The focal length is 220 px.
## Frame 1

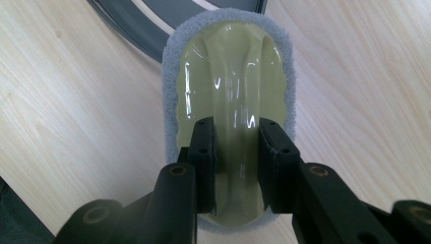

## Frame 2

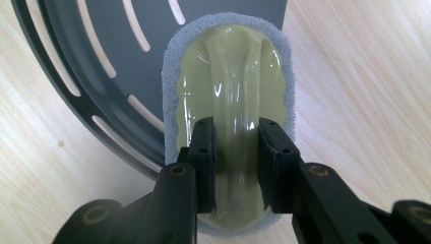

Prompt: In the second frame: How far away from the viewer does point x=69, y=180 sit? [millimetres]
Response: 219 millimeters

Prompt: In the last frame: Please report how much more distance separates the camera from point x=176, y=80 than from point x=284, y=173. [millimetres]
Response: 46 millimeters

